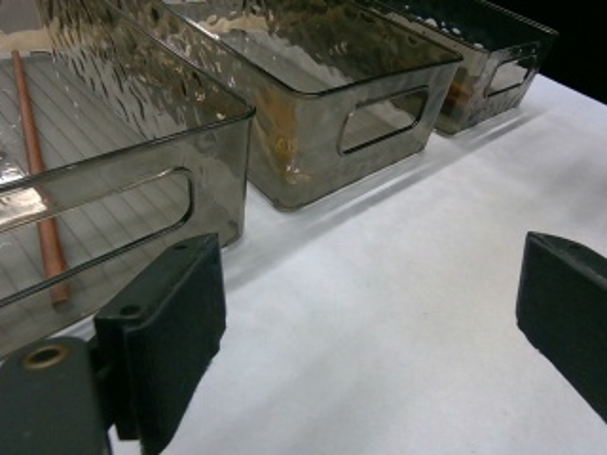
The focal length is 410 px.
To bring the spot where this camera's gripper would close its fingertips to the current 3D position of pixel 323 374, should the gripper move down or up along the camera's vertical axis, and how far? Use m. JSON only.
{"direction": "down", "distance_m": 0.055}

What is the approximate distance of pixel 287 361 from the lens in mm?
178

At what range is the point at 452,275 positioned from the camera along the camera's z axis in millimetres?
228

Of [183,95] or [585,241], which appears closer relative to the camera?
[183,95]

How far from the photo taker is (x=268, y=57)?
41.0 cm

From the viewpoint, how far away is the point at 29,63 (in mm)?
330

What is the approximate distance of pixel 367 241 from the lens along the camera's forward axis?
0.240 metres

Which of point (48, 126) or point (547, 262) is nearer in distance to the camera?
point (547, 262)

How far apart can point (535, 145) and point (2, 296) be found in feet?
1.312

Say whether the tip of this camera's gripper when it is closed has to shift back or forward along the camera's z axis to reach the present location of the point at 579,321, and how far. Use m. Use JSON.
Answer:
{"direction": "back", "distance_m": 0.038}

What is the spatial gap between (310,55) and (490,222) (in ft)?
0.779

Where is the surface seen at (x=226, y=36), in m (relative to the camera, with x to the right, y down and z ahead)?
(-0.078, -0.196, 0.431)

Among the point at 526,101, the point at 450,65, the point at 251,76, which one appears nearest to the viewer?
the point at 251,76

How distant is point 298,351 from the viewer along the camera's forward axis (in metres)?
0.183

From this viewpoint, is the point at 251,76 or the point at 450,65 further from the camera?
the point at 450,65

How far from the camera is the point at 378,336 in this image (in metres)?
0.193

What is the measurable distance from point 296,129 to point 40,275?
5.26 inches

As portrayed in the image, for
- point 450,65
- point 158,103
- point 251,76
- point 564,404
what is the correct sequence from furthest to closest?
point 450,65 > point 158,103 > point 251,76 > point 564,404

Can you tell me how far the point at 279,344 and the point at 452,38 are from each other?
0.263m

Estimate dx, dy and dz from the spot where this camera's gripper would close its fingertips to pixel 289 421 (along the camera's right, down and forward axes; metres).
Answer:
(-0.025, 0.068, 0.048)

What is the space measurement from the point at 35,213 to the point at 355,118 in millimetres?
253

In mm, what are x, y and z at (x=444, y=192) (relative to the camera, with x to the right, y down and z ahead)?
(102, -25, 288)

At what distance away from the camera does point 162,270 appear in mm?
85

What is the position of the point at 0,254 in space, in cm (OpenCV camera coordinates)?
(-13.5, 1.2, 19.6)

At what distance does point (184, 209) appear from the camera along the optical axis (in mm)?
188

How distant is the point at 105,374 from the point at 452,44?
0.325 metres

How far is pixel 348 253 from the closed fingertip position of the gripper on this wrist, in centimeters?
11.9
